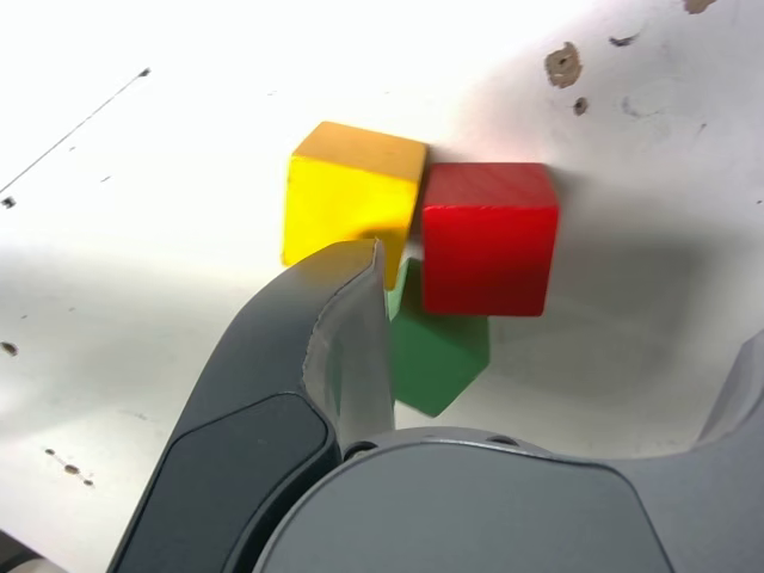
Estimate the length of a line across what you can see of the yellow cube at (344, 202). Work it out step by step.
Physical size ≈ 4.0 cm
Endpoints: (285, 188), (411, 218)
Size in pixels = sqrt((411 - 285)^2 + (218 - 188)^2) = 130 px
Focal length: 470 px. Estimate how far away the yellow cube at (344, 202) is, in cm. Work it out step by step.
Depth = focal length * physical size / size in pixels = 470 * 4.0 / 130 = 14.5 cm
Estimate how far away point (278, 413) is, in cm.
7.2
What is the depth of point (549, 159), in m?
0.165
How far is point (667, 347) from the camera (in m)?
0.200
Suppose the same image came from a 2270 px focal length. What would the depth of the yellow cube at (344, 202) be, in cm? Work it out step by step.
Depth = focal length * physical size / size in pixels = 2270 * 4.0 / 130 = 69.8 cm
